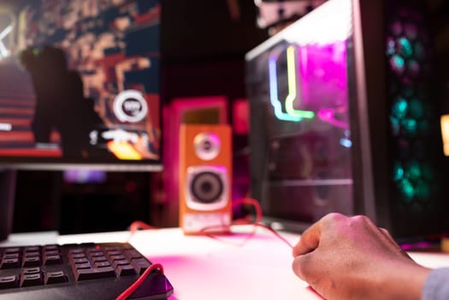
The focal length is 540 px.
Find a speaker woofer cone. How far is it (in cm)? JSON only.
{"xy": [207, 187], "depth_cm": 96.1}
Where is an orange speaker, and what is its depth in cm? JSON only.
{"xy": [205, 177], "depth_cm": 96.1}
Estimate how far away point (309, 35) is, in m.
0.941
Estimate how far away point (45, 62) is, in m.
0.860
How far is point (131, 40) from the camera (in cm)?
92.3
